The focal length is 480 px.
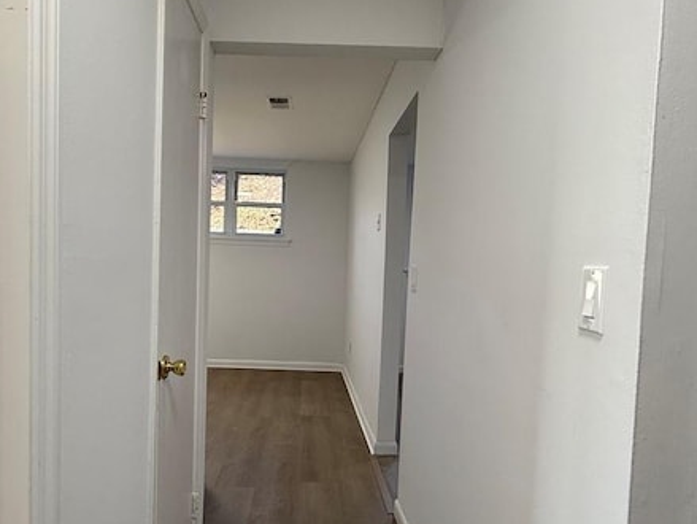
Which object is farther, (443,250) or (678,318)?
(443,250)

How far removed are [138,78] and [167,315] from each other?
64cm

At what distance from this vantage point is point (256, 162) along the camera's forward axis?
214 inches

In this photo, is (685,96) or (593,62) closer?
(685,96)

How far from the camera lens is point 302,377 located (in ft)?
16.9

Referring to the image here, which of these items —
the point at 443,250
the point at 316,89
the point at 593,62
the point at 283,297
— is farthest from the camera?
the point at 283,297

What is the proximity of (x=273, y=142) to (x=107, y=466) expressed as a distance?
4.08 m

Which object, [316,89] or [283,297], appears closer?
[316,89]

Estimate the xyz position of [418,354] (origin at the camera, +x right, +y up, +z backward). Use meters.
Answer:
(0.31, -0.42, -2.16)

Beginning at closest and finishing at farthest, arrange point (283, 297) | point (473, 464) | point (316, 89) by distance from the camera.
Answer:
point (473, 464), point (316, 89), point (283, 297)

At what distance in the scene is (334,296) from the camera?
5.52m

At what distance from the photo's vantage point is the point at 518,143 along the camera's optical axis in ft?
4.11

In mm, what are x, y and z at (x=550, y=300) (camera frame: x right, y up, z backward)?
(432, -87, -1064)

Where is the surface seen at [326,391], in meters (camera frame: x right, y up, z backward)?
(-0.23, -1.28, -4.65)

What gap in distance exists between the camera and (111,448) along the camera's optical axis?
3.22 feet

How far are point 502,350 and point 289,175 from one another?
4.50 metres

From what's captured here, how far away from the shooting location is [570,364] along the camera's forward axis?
970 mm

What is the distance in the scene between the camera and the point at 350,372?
4797 millimetres

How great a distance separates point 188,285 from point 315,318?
3.90 m

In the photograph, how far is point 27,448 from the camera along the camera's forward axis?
66cm

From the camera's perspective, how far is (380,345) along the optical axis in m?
3.28

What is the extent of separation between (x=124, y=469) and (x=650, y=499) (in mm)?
1040

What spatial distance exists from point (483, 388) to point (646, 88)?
861mm
